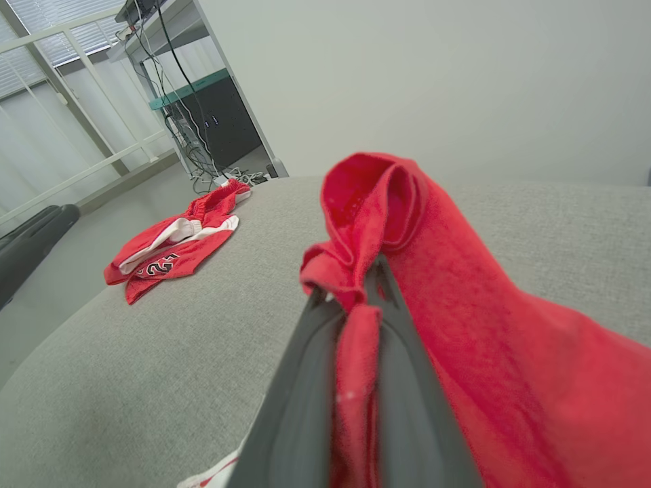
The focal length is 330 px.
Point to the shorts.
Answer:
(178,245)

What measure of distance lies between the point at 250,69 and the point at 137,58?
1.38 meters

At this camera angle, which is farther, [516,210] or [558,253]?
[516,210]

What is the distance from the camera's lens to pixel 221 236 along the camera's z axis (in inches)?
17.12

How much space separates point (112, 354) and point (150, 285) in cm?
9.1

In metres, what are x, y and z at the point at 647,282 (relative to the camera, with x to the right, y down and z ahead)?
(0.185, 0.023, 0.167)

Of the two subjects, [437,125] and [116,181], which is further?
[116,181]

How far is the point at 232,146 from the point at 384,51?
5.342 feet

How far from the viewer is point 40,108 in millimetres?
2580

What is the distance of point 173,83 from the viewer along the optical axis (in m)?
2.17

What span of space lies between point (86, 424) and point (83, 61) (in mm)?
3213

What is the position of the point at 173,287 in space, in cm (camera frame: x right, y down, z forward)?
(-17.0, 4.8, 38.8)

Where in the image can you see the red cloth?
[503, 325]

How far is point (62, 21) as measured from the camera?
98.21 inches

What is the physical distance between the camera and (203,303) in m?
0.33

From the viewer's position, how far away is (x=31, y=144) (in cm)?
260.9

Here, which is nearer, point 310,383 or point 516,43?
point 310,383

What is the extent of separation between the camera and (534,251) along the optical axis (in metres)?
0.22

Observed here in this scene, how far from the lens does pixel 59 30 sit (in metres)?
2.48
